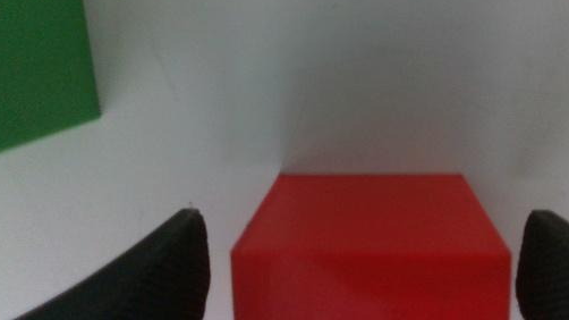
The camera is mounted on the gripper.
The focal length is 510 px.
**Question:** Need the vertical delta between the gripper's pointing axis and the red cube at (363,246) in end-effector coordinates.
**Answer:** Up: 1.7 cm.

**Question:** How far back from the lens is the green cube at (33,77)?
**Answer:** Roughly 11.4 cm.

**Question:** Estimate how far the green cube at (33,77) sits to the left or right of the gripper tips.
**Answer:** Left: 7.3 cm.

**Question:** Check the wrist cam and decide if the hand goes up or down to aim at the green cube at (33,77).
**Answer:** Up.

